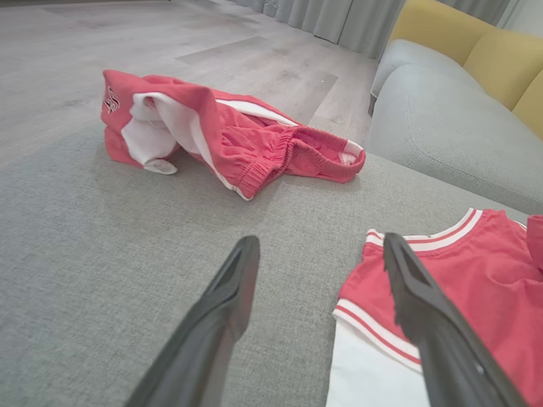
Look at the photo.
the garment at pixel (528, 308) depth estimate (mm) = 201
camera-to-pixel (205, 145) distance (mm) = 251
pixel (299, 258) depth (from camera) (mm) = 237
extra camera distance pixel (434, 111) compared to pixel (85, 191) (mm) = 544
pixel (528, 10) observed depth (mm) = 2280
